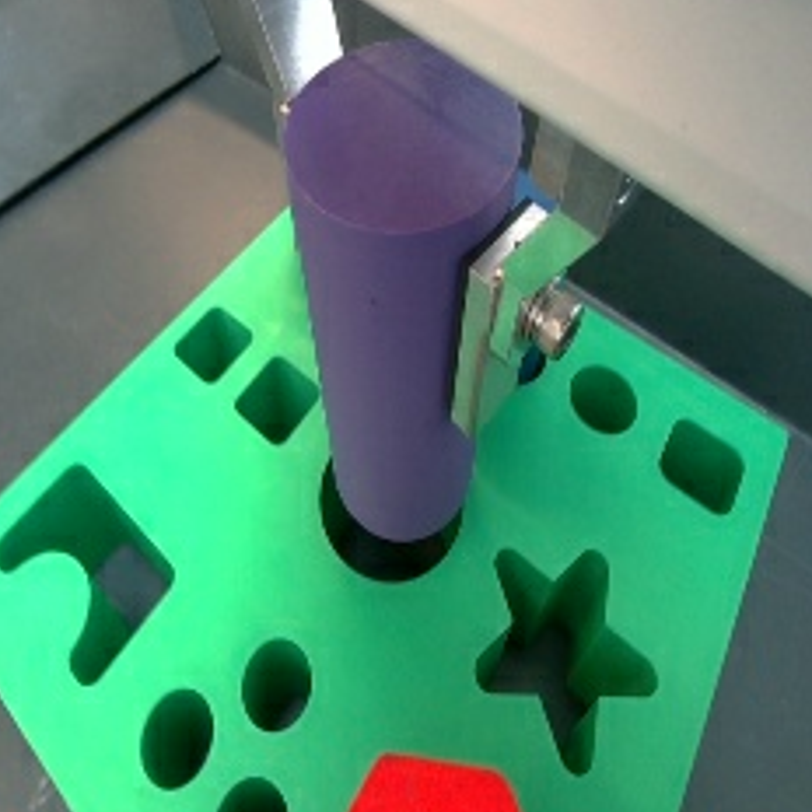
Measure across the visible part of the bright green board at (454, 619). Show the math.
Actual span ≈ 24.6 cm
Edges: (16, 485), (709, 698)
Span in pixels = √((709 − 16)² + (698 − 485)²) = 725 px
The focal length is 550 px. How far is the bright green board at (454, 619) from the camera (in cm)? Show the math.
Distance = focal length × actual span / span in pixels = 550 × 24.6 / 725 = 18.7 cm
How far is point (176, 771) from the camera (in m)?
0.185
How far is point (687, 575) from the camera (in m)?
0.183
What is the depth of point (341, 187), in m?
0.107
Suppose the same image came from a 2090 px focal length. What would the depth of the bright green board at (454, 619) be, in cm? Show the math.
Distance = focal length × actual span / span in pixels = 2090 × 24.6 / 725 = 70.9 cm
